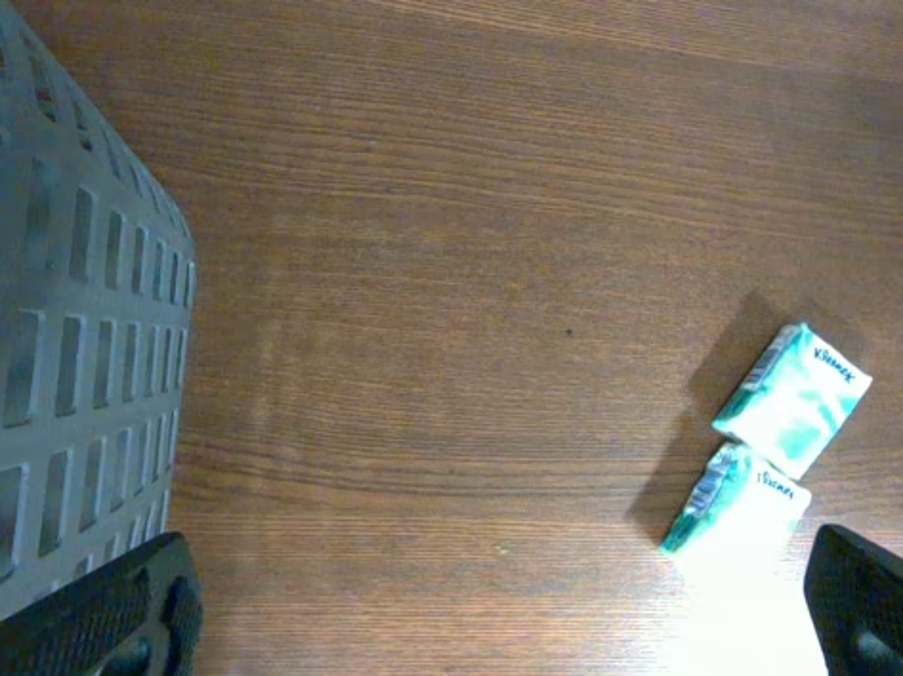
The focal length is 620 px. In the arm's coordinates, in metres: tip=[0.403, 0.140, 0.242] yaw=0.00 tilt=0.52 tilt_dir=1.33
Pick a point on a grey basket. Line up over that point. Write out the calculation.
Grey basket: pixel (8, 363)
Where the gripper would land: (443, 427)
Error right in the image ≈ -0.105 m
Error up in the image ≈ 0.031 m
Image right, in the arm's axes = (cos(yaw), sin(yaw)) = (cos(0.00), sin(0.00)) = (1.000, 0.000)
Image up, in the arm's axes = (-sin(yaw), cos(yaw)) = (0.000, 1.000)
Move = error right × image right + error up × image up = -0.105 × (1.000, 0.000) + 0.031 × (0.000, 1.000) = (-0.105, 0.031) m
Goal = tip + move = (0.403, 0.140) + (-0.105, 0.031) = (0.298, 0.171) m
Distance to move = √((-0.105)² + 0.031²) = 0.109 m
Lined up before the move (within 0.02 m)? 0.109 ≥ 0.02, so no
